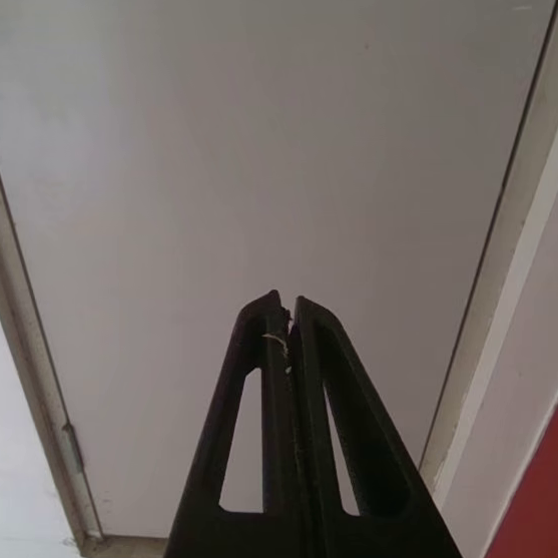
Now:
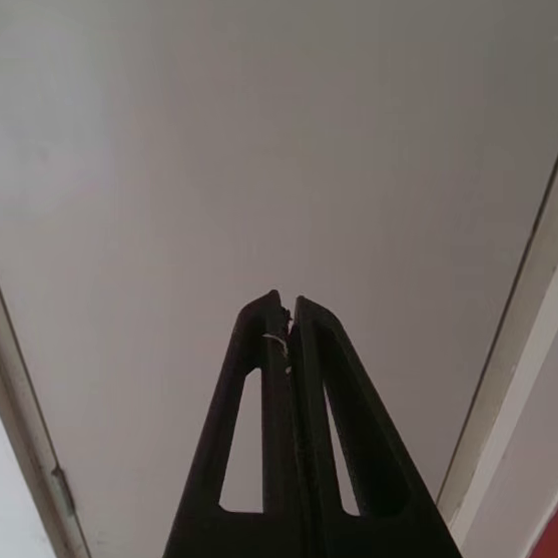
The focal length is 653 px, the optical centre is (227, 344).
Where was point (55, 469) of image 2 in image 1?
[66, 425]
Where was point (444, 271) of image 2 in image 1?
[423, 226]
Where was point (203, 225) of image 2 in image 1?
[206, 183]
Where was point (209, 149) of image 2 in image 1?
[211, 112]
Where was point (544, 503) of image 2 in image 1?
[521, 451]
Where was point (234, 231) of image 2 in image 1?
[234, 189]
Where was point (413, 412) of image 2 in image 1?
[398, 364]
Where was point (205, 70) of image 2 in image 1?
[208, 39]
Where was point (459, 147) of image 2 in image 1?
[434, 109]
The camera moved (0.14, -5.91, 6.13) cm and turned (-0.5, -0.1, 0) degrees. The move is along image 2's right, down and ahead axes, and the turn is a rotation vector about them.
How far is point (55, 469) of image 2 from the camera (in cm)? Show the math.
Match in image 1: (66, 425)
Lens distortion: small
Corrected for the turn = (66, 425) rotated by (0.5, 0.1, 0) degrees = (67, 419)
Shift in y = 419 − 469 = -50 px
Pixels from centre = 419 − 344 = 75 px
Depth = (focal length × move down − pixels from centre × move ahead) ÷ shift = (653 × (-5.91) − 75 × 6.13) ÷ (-50) = (-3859.23 − 459.75) ÷ (-50) = -4318.98 ÷ (-50) = 86.4 cm
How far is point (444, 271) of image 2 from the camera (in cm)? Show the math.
Match in image 1: (423, 226)
Lens distortion: small
Corrected for the turn = (423, 226) rotated by (0.5, 0.1, 0) degrees = (425, 220)
Shift in y = 220 − 271 = -51 px
Pixels from centre = 220 − 344 = -124 px
Depth = (focal length × move down − pixels from centre × move ahead) ÷ shift = (653 × (-5.91) − (-124) × 6.13) ÷ (-51) = (-3859.23 − (-760.12)) ÷ (-51) = -3099.11 ÷ (-51) = 60.8 cm
